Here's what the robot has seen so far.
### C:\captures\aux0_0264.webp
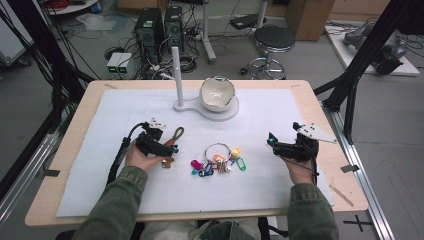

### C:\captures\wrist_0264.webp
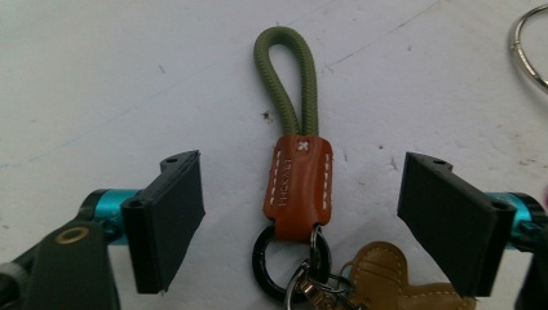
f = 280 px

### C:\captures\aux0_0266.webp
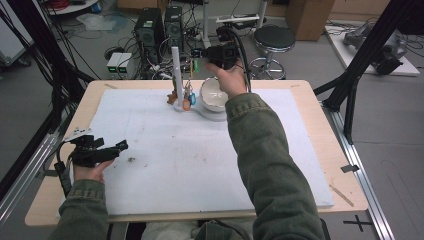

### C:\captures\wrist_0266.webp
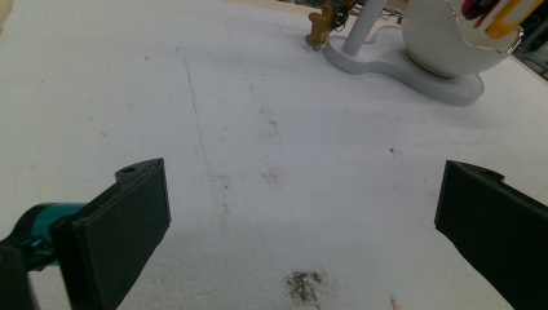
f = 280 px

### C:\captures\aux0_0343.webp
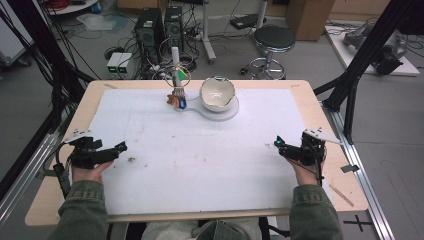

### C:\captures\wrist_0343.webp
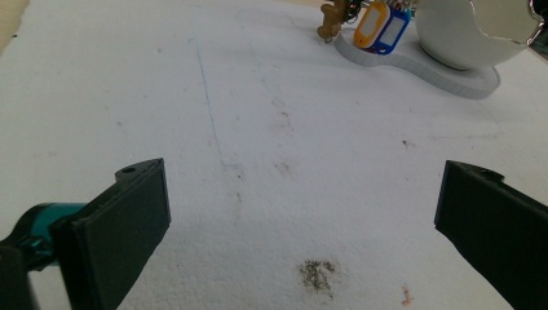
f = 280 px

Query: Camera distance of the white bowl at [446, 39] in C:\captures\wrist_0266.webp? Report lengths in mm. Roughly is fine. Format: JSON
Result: {"estimate_mm": 317}
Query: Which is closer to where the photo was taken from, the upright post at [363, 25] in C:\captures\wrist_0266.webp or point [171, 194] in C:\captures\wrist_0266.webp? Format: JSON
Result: {"estimate": "point [171, 194] in C:\\captures\\wrist_0266.webp"}
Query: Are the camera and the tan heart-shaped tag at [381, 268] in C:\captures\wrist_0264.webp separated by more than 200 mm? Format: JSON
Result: {"estimate": false}
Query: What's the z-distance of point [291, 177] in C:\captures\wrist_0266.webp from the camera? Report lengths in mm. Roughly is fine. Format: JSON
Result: {"estimate_mm": 205}
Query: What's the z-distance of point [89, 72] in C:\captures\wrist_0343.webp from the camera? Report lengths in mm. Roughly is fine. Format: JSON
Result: {"estimate_mm": 203}
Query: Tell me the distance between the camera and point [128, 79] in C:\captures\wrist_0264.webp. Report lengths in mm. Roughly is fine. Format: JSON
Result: {"estimate_mm": 135}
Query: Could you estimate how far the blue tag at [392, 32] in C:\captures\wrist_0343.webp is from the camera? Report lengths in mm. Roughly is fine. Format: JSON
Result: {"estimate_mm": 301}
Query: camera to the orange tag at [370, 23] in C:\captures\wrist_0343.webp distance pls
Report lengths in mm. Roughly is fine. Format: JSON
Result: {"estimate_mm": 304}
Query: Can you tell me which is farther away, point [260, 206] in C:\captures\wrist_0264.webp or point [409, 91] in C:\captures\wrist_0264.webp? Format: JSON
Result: {"estimate": "point [409, 91] in C:\\captures\\wrist_0264.webp"}
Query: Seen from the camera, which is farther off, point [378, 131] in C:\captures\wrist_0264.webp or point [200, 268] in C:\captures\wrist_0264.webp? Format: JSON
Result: {"estimate": "point [378, 131] in C:\\captures\\wrist_0264.webp"}
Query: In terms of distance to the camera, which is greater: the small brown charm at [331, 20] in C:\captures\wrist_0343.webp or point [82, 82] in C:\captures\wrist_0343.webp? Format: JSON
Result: {"estimate": "small brown charm at [331, 20] in C:\\captures\\wrist_0343.webp"}
